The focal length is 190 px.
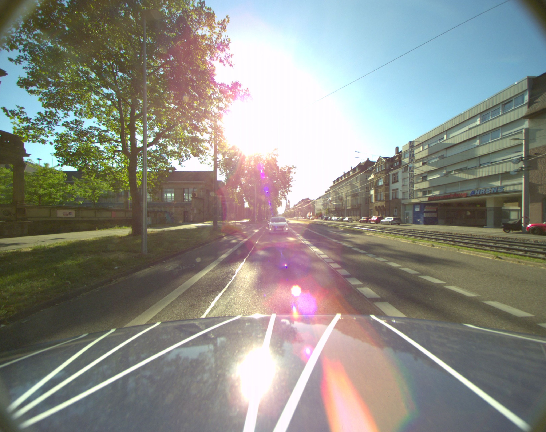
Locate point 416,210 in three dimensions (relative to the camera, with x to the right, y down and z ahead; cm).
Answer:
(2666, -143, 3602)

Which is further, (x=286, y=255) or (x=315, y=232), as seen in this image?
(x=315, y=232)

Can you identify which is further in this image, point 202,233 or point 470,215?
point 470,215

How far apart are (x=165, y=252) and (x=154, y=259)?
125 centimetres

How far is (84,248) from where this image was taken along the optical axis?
824cm

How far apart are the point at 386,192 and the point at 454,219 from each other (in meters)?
13.2

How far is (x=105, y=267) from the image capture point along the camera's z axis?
18.4ft

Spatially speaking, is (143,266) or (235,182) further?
(235,182)

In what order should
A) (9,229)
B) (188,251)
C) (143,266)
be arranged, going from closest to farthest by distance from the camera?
1. (143,266)
2. (188,251)
3. (9,229)

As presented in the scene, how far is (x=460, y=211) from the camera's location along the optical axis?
116ft

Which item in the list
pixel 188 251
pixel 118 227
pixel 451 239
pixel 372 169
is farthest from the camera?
pixel 372 169

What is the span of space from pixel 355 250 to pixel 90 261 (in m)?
10.1

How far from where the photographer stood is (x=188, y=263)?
274 inches

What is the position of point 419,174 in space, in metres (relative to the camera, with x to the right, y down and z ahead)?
(26.76, -7.97, 35.34)

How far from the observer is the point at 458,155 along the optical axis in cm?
2750

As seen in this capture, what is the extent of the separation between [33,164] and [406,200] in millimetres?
52652

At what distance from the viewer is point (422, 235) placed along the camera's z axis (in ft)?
53.1

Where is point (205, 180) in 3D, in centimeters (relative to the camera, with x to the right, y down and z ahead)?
(-1375, -768, 3863)

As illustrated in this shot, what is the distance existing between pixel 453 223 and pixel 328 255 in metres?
39.5

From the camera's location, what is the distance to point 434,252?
7.92 m

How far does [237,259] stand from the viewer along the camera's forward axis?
7.43 metres

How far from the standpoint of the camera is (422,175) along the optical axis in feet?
113

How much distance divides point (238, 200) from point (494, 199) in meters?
52.0
